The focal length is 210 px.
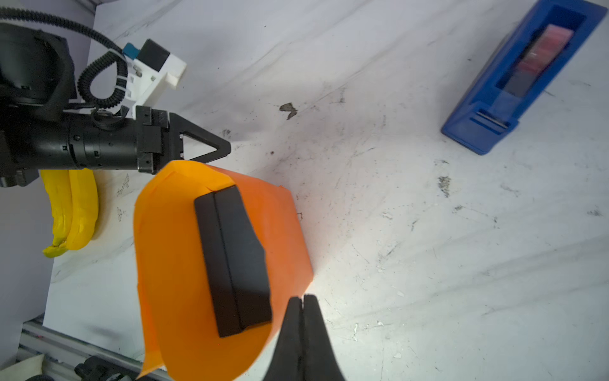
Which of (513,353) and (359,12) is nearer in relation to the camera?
(513,353)

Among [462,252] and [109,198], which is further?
[109,198]

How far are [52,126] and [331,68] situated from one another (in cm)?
34.5

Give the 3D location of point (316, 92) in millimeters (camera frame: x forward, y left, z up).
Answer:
(351, -26, 141)

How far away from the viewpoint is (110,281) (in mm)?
423

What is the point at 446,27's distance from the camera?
30.9cm

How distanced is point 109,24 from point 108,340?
0.650 meters

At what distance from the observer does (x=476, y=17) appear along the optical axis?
0.986 feet

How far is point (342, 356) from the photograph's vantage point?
0.298 metres

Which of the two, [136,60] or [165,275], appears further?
[136,60]

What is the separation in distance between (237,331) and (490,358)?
30.0 cm

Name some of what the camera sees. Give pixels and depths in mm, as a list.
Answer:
- dark gift box (235,260): 215 mm
- blue tape dispenser (523,75): 227 mm

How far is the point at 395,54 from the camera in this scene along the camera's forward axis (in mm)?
324

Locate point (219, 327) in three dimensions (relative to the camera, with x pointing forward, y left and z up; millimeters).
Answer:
(209, 79, -131)

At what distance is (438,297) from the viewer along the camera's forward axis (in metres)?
0.277

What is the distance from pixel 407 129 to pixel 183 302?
33.2 cm

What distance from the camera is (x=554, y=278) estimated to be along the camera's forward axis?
249 mm

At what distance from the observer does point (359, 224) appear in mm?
312
